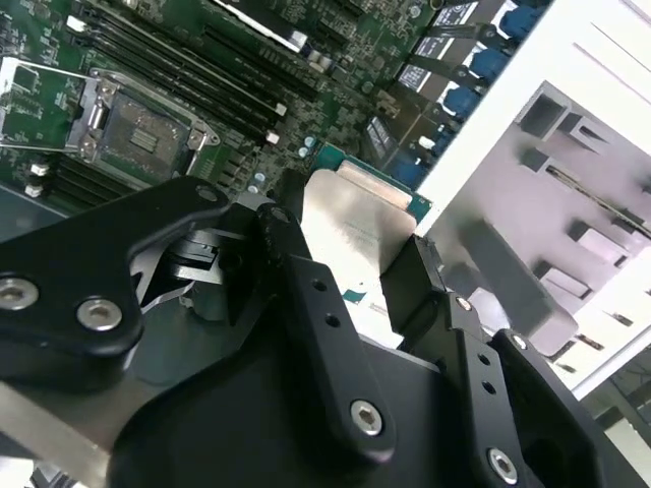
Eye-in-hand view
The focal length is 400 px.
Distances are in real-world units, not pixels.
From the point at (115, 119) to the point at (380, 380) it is 30.8cm.
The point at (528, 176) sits 34.5cm from the camera.
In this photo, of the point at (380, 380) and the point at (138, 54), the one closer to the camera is the point at (380, 380).
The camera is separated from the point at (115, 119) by 30.6cm.
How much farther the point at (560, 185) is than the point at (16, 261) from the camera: 28.5cm.
